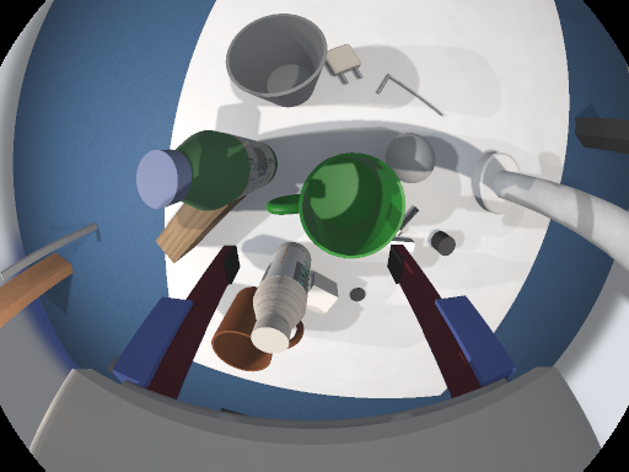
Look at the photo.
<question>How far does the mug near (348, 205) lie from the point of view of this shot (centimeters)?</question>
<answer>26.4 cm</answer>
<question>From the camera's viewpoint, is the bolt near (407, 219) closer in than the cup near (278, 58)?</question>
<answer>No</answer>
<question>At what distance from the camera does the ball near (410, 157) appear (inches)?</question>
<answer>7.7 in</answer>
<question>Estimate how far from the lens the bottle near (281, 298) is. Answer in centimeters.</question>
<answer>17.9 cm</answer>
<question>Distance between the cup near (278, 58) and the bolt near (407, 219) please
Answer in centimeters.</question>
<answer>24.7 cm</answer>
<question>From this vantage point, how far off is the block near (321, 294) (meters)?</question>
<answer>0.270 m</answer>
